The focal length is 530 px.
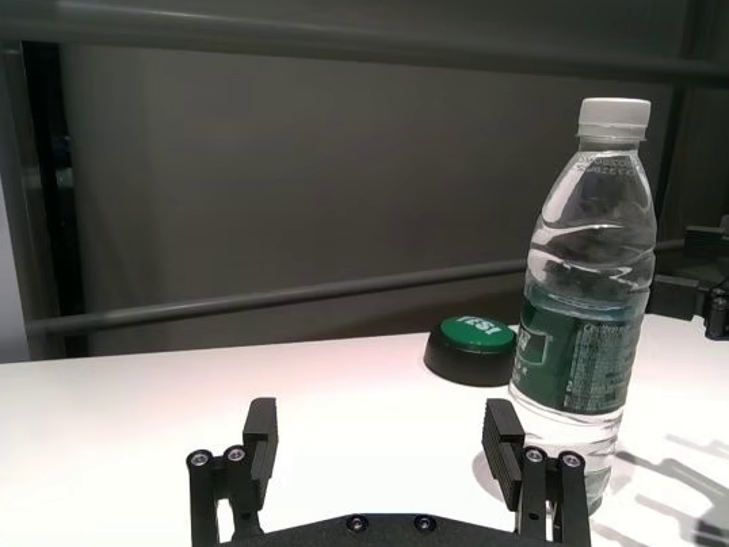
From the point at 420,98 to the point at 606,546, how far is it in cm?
83.5

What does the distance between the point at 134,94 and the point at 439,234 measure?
60.9cm

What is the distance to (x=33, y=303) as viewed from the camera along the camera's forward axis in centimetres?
53.8

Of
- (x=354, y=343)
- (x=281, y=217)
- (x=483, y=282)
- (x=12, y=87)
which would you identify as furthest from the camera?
(x=483, y=282)

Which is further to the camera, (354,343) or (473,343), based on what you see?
(354,343)

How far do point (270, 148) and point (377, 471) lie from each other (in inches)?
26.25

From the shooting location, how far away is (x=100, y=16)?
543 mm

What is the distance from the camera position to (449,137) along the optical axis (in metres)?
1.023

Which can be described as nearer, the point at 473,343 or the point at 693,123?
the point at 473,343

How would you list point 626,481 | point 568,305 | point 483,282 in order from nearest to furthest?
1. point 568,305
2. point 626,481
3. point 483,282

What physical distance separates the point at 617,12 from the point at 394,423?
1.092m

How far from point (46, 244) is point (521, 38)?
0.917 meters

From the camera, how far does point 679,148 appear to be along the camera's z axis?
4.125 ft

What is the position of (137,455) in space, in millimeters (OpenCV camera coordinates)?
(-146, 117, 337)

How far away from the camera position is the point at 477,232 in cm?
111.8

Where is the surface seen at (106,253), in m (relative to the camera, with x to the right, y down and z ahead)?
(-0.409, -0.031, 0.829)

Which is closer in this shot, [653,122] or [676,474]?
[676,474]

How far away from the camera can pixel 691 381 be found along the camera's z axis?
1.526ft

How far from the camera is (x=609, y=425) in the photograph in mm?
280

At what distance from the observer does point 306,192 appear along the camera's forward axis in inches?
36.85

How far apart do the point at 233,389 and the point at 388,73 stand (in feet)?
2.278

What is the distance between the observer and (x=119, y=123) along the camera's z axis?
781 millimetres

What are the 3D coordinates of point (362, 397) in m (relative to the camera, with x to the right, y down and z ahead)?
(-0.002, 0.098, 0.420)
